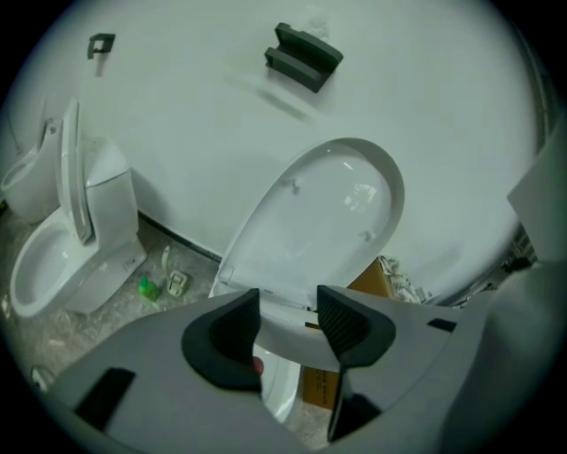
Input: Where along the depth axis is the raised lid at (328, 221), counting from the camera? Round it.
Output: ~32cm
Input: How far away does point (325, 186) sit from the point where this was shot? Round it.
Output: ~28cm
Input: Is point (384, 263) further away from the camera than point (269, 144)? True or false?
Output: True
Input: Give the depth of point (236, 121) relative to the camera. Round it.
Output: ~33cm
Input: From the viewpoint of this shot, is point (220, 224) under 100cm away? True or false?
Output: True
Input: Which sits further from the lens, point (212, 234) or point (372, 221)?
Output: Point (212, 234)
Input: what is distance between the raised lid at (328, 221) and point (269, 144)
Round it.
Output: ~29cm
